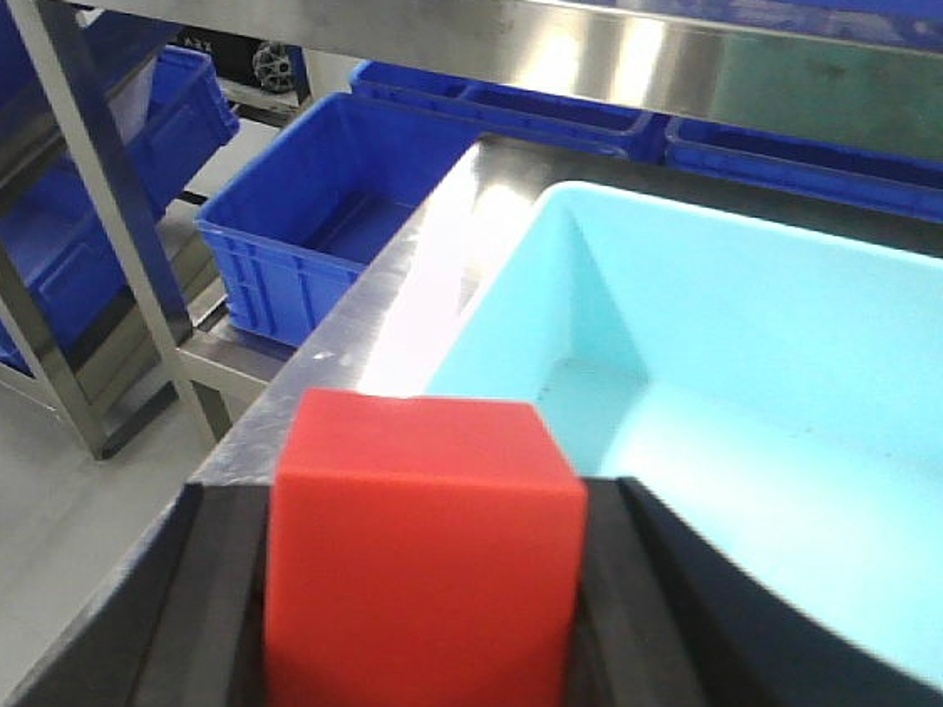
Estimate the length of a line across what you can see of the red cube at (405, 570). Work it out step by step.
True size ≈ 3.4 cm
Edges: (267, 563), (579, 580)
Size in pixels = sqrt((579 - 267)^2 + (580 - 563)^2) = 312 px
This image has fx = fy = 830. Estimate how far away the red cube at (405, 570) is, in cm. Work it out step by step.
Distance from the camera = focal length * true size / size in pixels = 830 * 3.4 / 312 = 9.0 cm
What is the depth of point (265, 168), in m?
1.001
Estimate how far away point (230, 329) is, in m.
1.034
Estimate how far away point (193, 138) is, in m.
1.460
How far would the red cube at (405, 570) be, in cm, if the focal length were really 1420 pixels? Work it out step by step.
Distance from the camera = focal length * true size / size in pixels = 1420 * 3.4 / 312 = 15.5 cm
